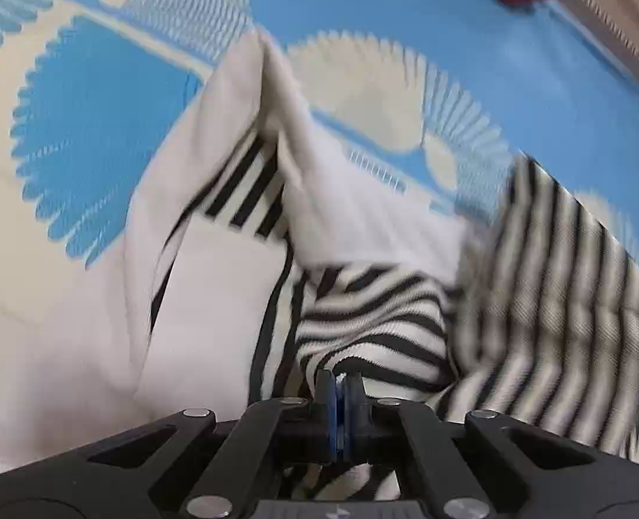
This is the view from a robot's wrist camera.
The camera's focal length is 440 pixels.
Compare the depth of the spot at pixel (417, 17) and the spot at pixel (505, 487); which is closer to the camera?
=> spot at pixel (505, 487)
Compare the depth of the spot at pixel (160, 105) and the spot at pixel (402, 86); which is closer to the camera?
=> spot at pixel (160, 105)
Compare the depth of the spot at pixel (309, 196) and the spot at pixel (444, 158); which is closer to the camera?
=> spot at pixel (309, 196)
